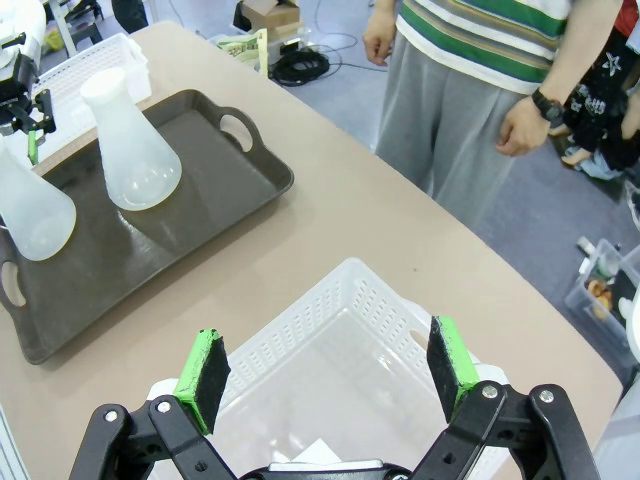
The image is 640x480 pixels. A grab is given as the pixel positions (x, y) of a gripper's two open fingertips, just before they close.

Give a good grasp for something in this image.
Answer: [[75, 115], [143, 103]]

